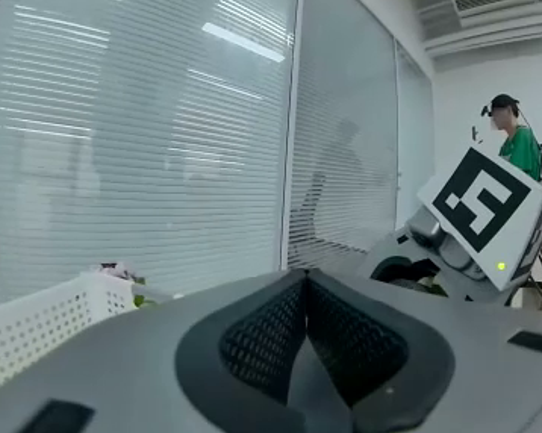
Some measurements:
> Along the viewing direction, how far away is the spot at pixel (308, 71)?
85.7 centimetres
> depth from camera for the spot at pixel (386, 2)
117.3 centimetres
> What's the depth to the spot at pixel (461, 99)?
177.9 centimetres
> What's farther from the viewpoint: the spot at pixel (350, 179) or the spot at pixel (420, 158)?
the spot at pixel (420, 158)
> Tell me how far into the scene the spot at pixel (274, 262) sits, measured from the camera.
95.6 centimetres
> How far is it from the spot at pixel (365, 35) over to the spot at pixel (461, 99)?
169.3 centimetres
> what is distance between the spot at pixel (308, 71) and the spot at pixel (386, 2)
136.5 centimetres
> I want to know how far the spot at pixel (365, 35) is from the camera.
106.4 centimetres
